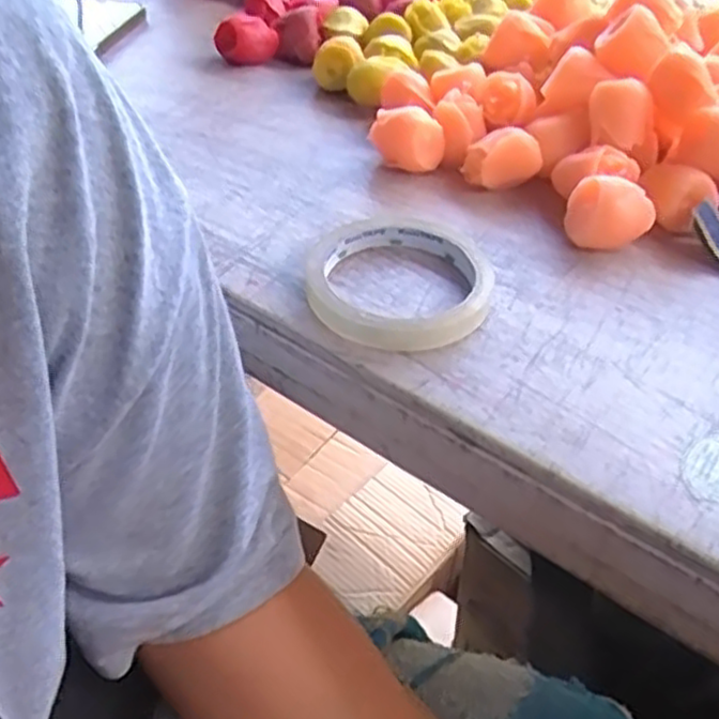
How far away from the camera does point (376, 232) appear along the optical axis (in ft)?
1.308

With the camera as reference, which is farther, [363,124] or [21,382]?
[363,124]

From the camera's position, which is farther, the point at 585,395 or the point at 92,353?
the point at 585,395

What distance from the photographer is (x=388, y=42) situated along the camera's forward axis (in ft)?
1.833

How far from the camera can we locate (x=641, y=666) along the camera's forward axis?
56.6 cm

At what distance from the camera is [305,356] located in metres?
0.359

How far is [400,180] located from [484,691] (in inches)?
11.72

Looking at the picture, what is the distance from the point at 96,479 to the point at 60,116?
0.411 feet

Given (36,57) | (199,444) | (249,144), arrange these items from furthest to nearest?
(249,144) > (199,444) > (36,57)

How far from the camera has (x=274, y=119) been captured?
1.674 feet

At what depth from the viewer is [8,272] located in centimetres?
19.2

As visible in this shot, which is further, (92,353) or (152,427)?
(152,427)

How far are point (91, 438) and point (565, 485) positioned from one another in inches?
7.05

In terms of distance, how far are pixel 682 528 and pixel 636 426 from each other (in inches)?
1.94

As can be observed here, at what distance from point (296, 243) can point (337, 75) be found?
8.03 inches

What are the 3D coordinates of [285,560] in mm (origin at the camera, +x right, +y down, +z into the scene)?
(-35, 94, 353)

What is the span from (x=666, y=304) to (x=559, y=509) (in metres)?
0.136

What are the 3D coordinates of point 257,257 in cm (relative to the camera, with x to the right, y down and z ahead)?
(-5.4, -5.4, 39.9)

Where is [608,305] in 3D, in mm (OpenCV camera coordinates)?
(124, -27, 377)

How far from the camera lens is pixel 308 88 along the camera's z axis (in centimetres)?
56.0

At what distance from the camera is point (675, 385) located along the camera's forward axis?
1.105 feet

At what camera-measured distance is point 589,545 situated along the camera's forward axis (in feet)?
0.986

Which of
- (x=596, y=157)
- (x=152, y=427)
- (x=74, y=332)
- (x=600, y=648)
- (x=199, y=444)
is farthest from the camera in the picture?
(x=600, y=648)
